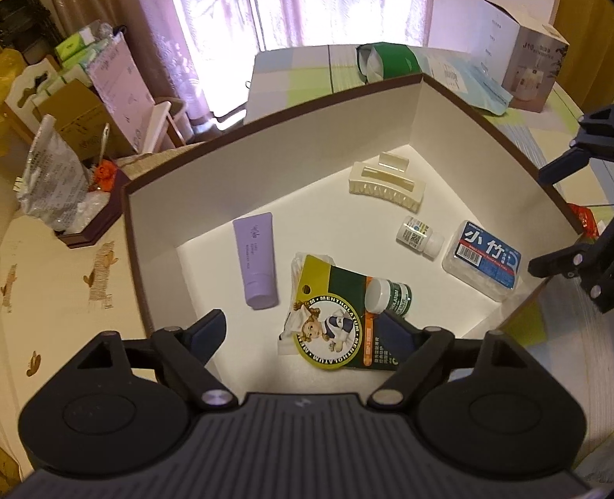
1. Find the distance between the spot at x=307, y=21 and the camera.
Around 112.5 cm.
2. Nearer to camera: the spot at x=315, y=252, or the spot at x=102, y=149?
The spot at x=315, y=252.
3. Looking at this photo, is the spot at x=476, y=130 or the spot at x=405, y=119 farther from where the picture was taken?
The spot at x=405, y=119.
